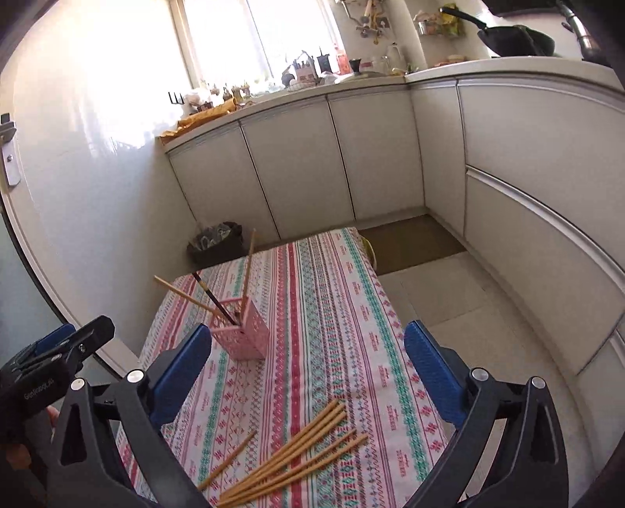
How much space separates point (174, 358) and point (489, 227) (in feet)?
2.998

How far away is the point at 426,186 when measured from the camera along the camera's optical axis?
42.94 inches

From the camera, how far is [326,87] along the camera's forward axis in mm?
847

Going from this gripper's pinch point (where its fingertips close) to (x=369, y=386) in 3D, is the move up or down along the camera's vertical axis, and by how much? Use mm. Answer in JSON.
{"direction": "down", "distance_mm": 151}

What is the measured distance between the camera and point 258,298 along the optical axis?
1.809 ft

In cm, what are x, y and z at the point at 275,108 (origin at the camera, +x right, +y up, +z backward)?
(-14.2, 65.2, -89.7)

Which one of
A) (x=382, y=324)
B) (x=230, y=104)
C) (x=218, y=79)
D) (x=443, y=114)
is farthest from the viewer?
(x=218, y=79)

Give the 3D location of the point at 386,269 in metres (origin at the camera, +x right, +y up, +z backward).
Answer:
(0.331, -0.046, -0.992)

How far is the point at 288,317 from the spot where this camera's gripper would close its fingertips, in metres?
0.366

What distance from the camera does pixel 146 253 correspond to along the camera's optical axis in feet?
2.408

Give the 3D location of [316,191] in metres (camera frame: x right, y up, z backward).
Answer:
(0.037, 0.318, -1.124)

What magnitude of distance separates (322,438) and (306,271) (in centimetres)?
39.0

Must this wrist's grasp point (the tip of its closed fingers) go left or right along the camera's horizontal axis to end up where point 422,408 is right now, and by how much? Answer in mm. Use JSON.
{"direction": "right", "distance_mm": 155}

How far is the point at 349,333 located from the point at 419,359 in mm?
331

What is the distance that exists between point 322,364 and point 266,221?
0.929 metres

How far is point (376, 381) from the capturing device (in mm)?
313

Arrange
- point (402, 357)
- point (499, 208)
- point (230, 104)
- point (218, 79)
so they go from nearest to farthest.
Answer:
1. point (402, 357)
2. point (499, 208)
3. point (230, 104)
4. point (218, 79)

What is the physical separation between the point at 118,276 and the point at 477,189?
1.222 metres

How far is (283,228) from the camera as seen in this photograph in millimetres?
1224

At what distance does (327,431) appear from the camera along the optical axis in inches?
10.52

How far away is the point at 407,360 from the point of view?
32.8cm

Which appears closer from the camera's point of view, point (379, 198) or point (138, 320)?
point (138, 320)

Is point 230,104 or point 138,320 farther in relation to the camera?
point 230,104

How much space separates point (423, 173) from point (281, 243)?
32.98 inches

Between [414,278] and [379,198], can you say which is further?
[379,198]

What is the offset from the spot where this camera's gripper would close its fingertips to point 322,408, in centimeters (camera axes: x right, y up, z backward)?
(1.9, -18.4, -17.4)

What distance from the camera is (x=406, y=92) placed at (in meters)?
0.853
